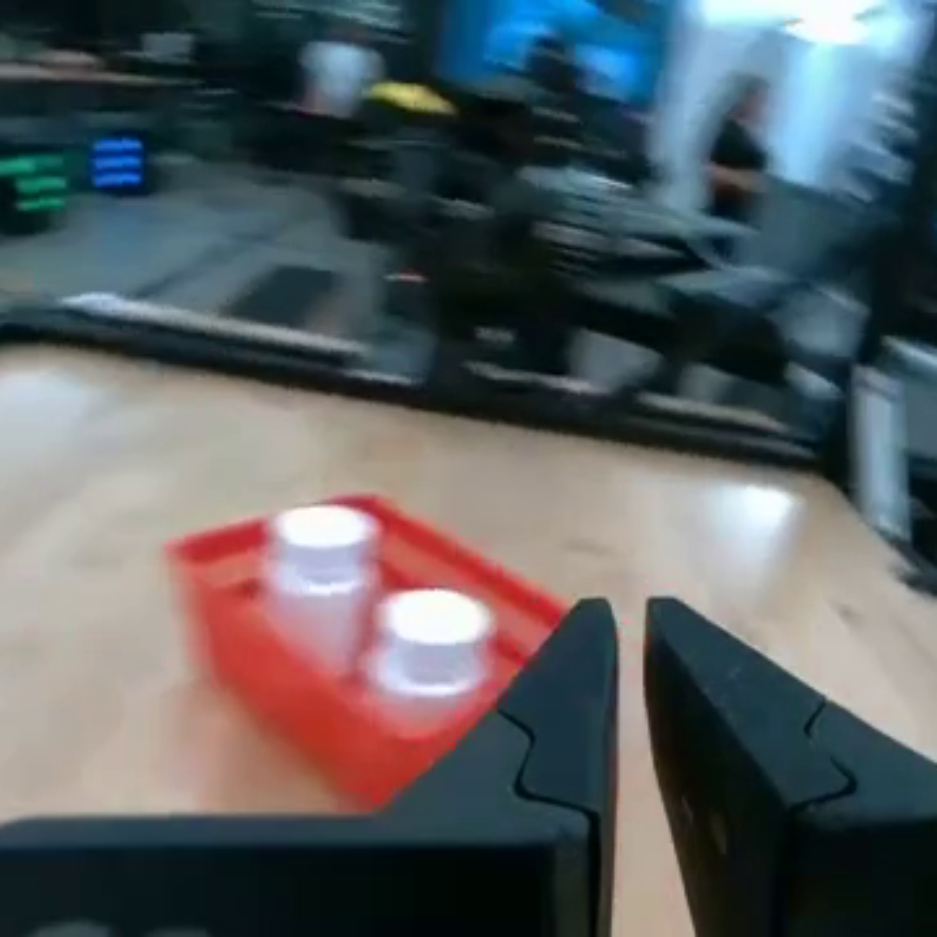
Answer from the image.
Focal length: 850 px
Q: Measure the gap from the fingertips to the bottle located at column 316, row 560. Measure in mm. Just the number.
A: 260
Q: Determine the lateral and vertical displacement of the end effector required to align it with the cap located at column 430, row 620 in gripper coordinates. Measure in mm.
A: left 54 and down 101
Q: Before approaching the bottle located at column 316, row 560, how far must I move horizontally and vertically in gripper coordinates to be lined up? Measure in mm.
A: left 106 and down 95
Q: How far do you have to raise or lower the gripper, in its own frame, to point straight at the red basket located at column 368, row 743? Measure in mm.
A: down 133
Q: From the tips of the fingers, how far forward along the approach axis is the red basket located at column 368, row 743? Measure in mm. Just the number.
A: 150
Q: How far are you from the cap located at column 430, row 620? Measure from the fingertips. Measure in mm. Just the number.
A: 214
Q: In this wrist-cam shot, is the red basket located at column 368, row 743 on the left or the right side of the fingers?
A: left
